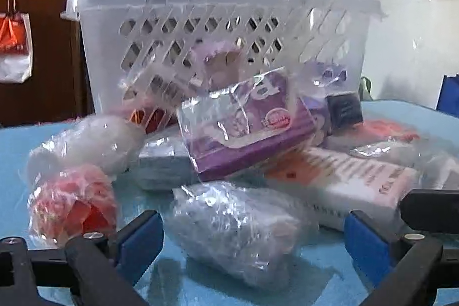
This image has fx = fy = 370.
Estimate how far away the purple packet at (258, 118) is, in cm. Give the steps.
Physical size ≈ 6.2 cm
Endpoints: (185, 146), (302, 102)
Apparent size = √((302 - 185)² + (146 - 102)²) = 125 px
Distance from the camera = focal length · physical size / apparent size = 370 · 6.2 / 125 = 18.4 cm
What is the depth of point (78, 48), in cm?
225.7
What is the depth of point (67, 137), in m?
0.184
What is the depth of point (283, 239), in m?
0.130
